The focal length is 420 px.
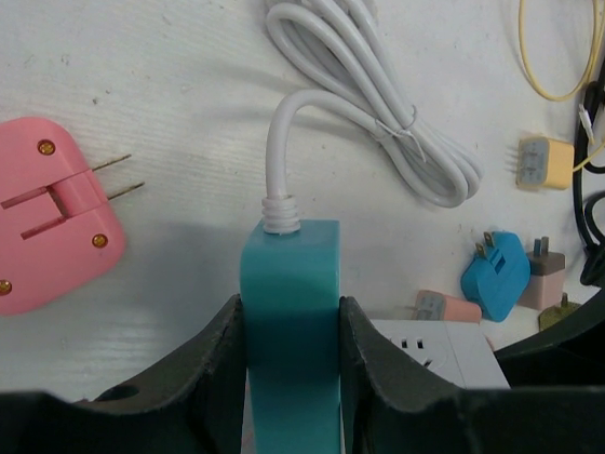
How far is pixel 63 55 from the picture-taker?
17.3 cm

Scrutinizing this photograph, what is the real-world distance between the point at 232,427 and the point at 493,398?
88 mm

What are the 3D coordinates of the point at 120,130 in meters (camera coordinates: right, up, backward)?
(-0.079, 0.042, -0.186)

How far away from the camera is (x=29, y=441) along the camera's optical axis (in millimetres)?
37

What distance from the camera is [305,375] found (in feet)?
0.454

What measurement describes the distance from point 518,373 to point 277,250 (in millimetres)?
132

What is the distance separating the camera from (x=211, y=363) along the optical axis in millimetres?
90

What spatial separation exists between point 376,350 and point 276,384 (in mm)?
58

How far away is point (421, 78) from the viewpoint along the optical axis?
28.3 centimetres

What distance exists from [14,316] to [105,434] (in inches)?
6.26

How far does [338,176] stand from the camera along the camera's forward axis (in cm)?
25.1

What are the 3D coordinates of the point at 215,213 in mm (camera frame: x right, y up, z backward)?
(-43, 7, -212)

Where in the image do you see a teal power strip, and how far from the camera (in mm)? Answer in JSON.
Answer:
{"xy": [288, 294], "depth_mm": 130}

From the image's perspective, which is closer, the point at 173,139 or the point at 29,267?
the point at 29,267

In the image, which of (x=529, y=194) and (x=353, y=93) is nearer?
(x=353, y=93)

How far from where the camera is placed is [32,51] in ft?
0.550

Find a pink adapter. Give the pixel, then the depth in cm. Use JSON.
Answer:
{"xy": [43, 214], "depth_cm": 15.9}

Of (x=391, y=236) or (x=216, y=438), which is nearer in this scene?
(x=216, y=438)

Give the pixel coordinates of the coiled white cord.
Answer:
(368, 101)

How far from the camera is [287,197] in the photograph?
0.475ft
